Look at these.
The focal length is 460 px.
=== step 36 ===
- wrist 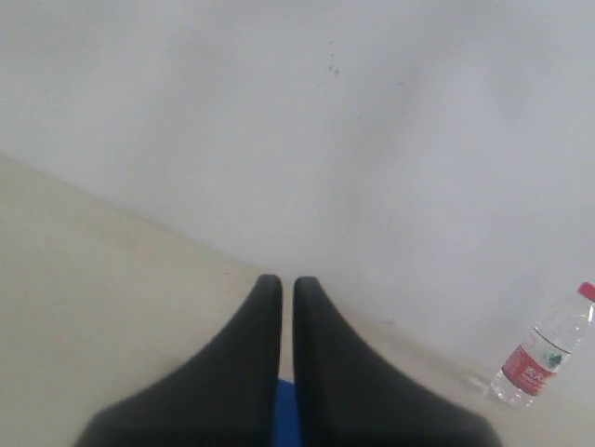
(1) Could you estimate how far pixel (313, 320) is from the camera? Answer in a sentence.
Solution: In this image, the depth of pixel (313, 320) is roughly 8.9 cm.
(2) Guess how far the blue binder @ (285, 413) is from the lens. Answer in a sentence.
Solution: The distance from the camera to the blue binder @ (285, 413) is 46.7 cm.
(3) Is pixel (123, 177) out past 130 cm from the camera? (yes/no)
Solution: no
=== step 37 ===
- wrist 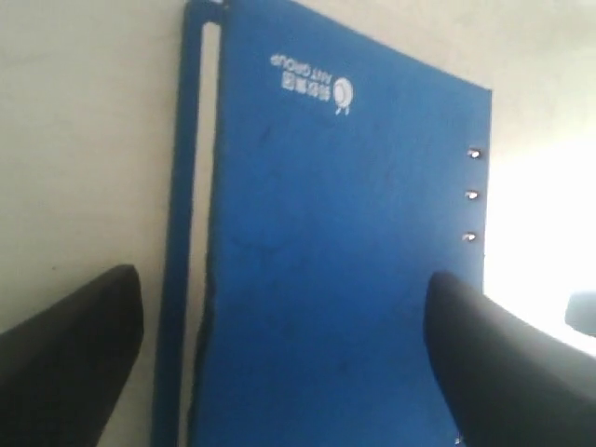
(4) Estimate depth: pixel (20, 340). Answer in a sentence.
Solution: Relative to the camera, pixel (20, 340) sits at a depth of 7.8 cm.
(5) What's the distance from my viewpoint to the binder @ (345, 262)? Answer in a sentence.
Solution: Along the camera's viewing axis, the binder @ (345, 262) is 15.7 cm out.
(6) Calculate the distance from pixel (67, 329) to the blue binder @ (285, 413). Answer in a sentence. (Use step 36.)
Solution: The actual distance between pixel (67, 329) and the blue binder @ (285, 413) is close to 23.0 cm.
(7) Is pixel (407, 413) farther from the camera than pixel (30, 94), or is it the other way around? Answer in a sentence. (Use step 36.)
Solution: Looking at pixel (407, 413) and pixel (30, 94), the one further back is pixel (30, 94).
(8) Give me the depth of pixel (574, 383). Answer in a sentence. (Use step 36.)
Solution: Pixel (574, 383) sits 83.1 cm from the camera.
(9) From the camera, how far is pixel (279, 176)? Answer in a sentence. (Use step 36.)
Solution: The distance between the camera and pixel (279, 176) comes out to 67.6 cm.
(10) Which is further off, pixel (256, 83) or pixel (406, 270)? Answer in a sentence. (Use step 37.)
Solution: Comparing pixel (256, 83) with pixel (406, 270), the object at greater depth is pixel (406, 270).
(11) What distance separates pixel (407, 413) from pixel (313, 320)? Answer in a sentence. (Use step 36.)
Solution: The distance of pixel (407, 413) from pixel (313, 320) is about 3.3 cm.
